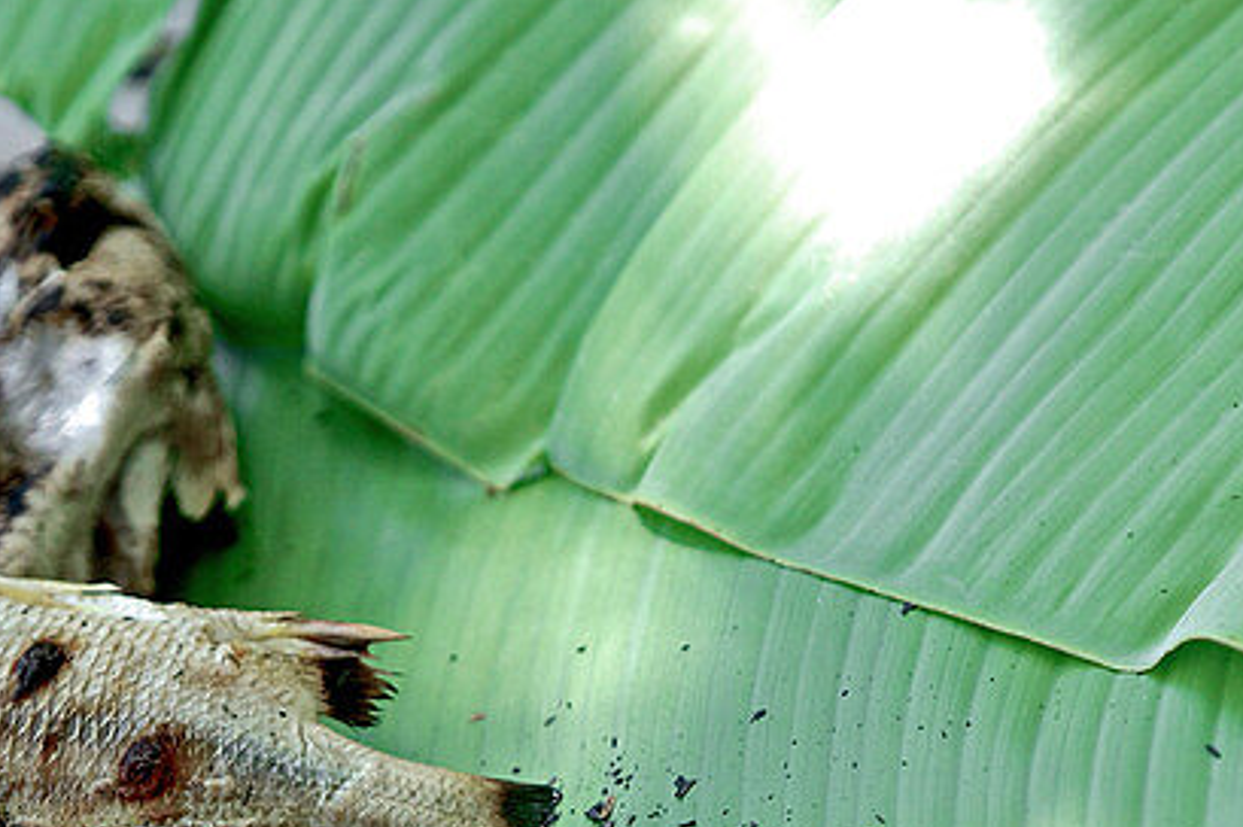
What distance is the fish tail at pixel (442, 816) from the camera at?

606 millimetres

